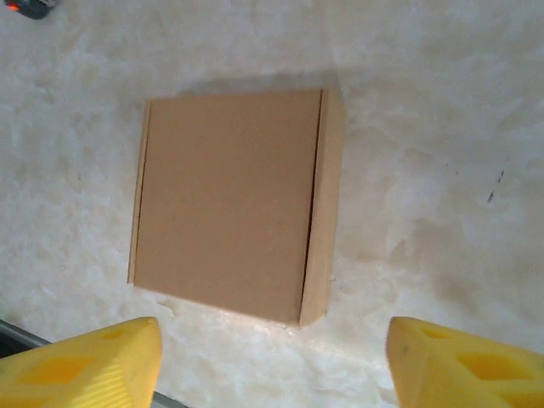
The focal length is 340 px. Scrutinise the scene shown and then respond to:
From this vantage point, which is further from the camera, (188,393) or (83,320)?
(83,320)

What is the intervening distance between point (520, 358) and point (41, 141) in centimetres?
48.8

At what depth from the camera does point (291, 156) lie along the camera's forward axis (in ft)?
0.699

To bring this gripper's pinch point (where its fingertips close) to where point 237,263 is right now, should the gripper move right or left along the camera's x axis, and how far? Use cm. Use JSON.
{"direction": "left", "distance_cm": 2.4}

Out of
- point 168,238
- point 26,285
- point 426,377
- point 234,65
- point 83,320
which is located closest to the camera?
point 426,377

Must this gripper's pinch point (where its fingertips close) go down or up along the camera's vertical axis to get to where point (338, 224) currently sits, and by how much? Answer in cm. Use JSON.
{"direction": "up", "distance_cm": 2.3}

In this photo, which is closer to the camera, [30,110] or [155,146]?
[155,146]

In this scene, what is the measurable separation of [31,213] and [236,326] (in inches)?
12.16

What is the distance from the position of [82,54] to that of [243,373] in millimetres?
384

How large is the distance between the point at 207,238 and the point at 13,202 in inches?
13.55

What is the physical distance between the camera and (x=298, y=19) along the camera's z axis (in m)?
0.270

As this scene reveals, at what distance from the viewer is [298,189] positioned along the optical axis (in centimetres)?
21.0

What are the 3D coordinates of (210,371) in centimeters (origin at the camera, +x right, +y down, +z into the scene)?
(-5.4, 14.3, 29.0)

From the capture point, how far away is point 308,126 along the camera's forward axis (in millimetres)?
209

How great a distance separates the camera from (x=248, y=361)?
0.276 m

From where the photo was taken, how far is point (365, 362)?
0.776 ft

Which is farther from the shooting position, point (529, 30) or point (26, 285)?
point (26, 285)

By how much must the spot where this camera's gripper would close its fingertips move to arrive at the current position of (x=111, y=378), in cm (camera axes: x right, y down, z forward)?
(-3.3, -0.1, -2.7)

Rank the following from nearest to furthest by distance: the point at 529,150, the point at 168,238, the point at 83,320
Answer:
the point at 529,150
the point at 168,238
the point at 83,320

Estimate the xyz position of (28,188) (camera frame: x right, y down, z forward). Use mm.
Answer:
(-304, -24, 413)

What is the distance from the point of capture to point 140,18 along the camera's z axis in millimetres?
344

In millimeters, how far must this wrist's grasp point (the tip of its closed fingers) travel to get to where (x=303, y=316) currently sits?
120

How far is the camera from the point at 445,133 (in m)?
0.222

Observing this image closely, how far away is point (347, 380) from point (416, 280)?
0.089m

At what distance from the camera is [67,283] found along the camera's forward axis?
0.374 meters

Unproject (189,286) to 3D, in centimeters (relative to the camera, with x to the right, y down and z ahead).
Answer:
(-6.0, 5.7, 24.2)

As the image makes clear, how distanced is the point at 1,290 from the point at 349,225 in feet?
1.500
